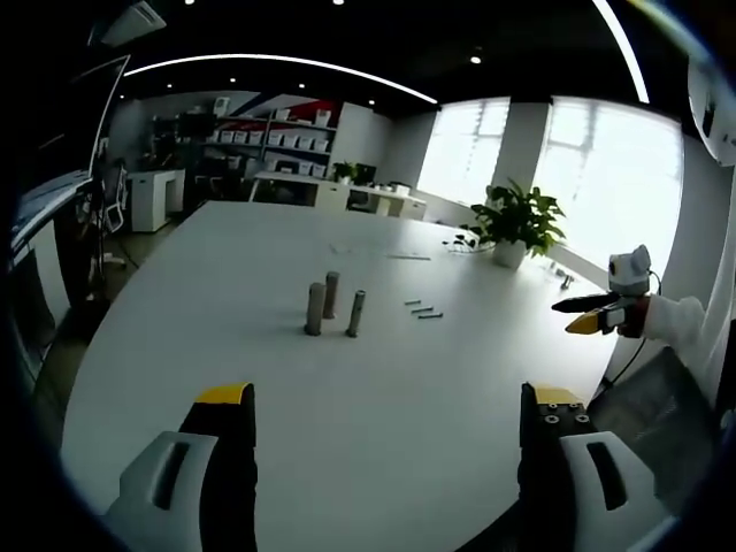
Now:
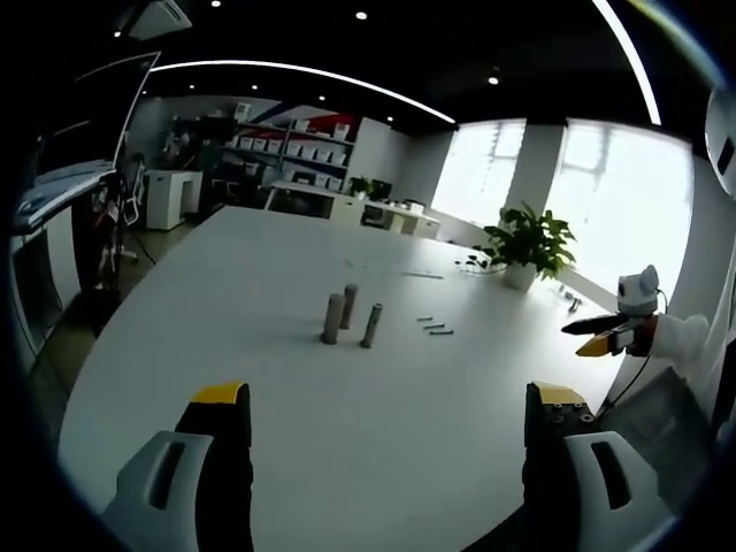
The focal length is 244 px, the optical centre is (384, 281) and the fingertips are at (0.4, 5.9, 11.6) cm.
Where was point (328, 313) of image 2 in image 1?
[310, 303]
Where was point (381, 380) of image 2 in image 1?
[369, 370]
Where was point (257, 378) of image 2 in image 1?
[252, 375]
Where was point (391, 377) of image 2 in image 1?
[380, 367]
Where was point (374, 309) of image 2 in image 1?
[357, 297]
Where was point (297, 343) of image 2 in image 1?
[284, 335]
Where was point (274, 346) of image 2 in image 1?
[259, 341]
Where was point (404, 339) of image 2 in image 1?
[392, 325]
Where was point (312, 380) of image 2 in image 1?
[299, 374]
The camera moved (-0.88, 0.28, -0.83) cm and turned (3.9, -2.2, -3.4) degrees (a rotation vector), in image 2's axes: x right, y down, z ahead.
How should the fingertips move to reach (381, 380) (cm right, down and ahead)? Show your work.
In image 1: (369, 370)
Lens distortion: small
With the camera's turn undone = (369, 370) rotated by (-3.9, 2.2, 3.4) degrees = (372, 388)
Shift in x = 372 − 381 = -9 px, too small to triangulate
Depth ≈ 27.2 cm
Right of the camera ≈ -0.4 cm
Down from the camera ≈ 11.6 cm
Offset = (right, down, depth) − fingertips = (-0.4, 11.6, 27.2) − (0.4, 5.9, 11.6) = (-0.8, 5.7, 15.6) cm
Would closing now pinch that exact spot? no
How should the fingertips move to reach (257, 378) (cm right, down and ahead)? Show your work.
In image 1: (252, 375)
Lens distortion: too large to triangulate
Depth ≈ 21.3 cm
Right of the camera ≈ -13.2 cm
Down from the camera ≈ 10.1 cm
Offset = (right, down, depth) − fingertips = (-13.2, 10.1, 21.3) − (0.4, 5.9, 11.6) = (-13.6, 4.2, 9.7) cm
Would closing now pinch that exact spot? no
